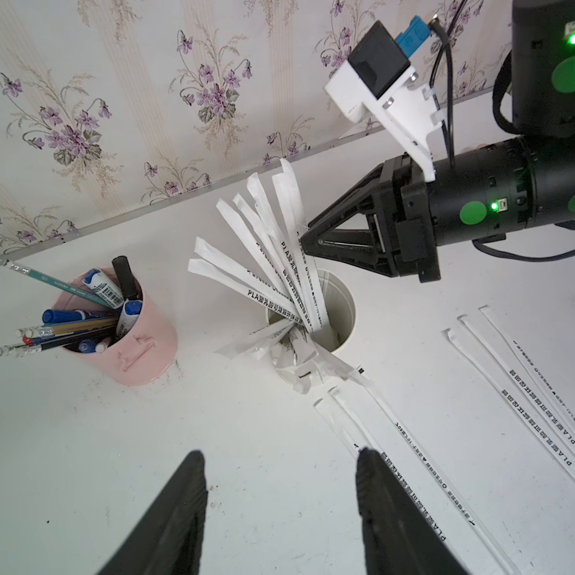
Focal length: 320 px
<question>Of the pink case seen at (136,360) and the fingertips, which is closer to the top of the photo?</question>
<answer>the pink case seen at (136,360)</answer>
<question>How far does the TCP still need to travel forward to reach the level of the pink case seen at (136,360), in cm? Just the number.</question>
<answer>21</answer>
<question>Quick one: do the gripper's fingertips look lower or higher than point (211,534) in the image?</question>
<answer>higher</answer>
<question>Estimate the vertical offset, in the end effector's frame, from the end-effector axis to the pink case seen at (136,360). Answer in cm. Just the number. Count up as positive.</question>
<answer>-14</answer>
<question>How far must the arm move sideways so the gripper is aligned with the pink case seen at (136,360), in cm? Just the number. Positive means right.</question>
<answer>-16</answer>
